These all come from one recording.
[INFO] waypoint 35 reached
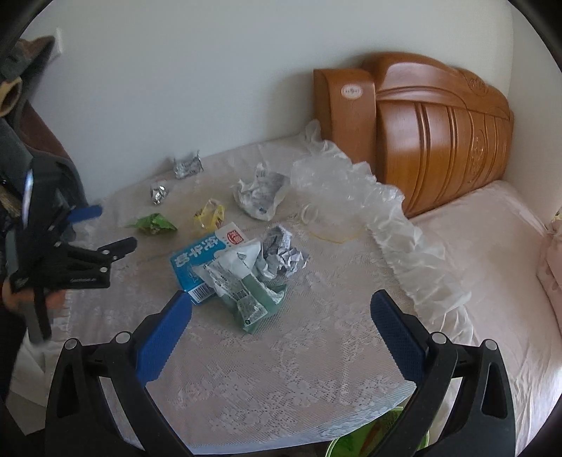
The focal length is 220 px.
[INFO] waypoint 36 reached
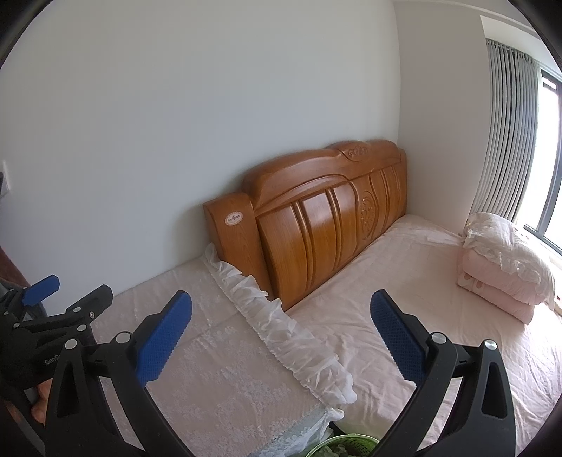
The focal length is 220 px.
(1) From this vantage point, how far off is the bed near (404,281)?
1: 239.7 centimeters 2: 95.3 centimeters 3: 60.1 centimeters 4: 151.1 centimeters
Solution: 2
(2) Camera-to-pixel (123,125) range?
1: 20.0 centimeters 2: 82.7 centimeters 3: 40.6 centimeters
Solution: 3
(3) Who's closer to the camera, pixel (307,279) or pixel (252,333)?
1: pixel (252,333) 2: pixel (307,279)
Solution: 1
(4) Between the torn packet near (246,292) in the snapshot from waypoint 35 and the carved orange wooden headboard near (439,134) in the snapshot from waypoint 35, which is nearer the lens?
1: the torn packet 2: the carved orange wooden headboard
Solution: 1
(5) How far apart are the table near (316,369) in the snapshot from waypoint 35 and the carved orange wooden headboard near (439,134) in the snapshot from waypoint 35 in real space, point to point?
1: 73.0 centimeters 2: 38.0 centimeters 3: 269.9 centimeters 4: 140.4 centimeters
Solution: 1
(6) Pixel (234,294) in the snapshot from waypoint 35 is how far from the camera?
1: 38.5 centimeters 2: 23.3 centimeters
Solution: 2
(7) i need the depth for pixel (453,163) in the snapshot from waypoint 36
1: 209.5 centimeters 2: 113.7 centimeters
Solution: 2
